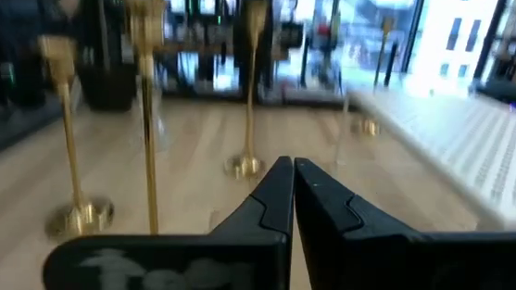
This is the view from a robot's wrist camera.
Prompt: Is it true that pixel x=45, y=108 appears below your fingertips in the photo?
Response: no

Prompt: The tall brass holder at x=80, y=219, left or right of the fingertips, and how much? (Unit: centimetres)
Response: left by 21.4

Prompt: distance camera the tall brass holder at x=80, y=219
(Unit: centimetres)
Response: 31.4

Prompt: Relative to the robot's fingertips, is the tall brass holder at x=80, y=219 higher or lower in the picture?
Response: lower

